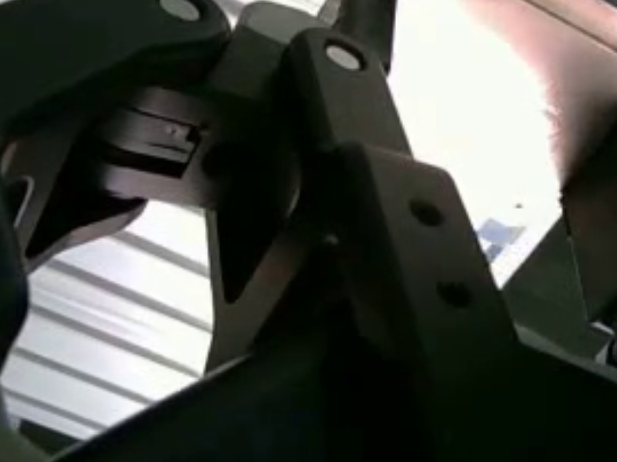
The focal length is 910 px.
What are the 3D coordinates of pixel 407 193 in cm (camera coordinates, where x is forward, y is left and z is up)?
(8.7, -1.0, 0.4)

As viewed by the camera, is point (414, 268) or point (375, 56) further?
point (375, 56)

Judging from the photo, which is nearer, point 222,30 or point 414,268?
point 414,268

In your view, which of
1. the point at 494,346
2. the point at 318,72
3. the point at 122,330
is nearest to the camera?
the point at 494,346

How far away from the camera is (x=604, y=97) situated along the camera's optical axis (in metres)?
0.139

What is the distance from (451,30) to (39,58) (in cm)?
6.7

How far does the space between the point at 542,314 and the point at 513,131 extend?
5.108ft

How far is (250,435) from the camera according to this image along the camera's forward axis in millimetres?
70

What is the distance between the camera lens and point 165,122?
103 mm

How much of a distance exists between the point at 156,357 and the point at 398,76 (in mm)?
469

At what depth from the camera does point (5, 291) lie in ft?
0.226

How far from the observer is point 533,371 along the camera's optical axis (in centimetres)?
7.5

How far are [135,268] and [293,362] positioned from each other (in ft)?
1.564

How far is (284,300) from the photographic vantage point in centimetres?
9.7

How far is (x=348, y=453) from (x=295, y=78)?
4.7 cm

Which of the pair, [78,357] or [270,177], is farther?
[78,357]

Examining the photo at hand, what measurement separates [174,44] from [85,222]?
22 millimetres

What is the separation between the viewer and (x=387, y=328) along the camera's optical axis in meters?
0.076

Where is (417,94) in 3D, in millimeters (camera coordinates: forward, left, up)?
(142, -17, 22)

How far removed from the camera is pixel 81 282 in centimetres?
55.6

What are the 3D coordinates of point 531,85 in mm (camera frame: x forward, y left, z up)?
(139, -35, 23)

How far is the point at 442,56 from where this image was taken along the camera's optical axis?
0.138 metres

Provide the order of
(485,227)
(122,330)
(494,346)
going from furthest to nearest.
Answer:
(122,330) → (485,227) → (494,346)
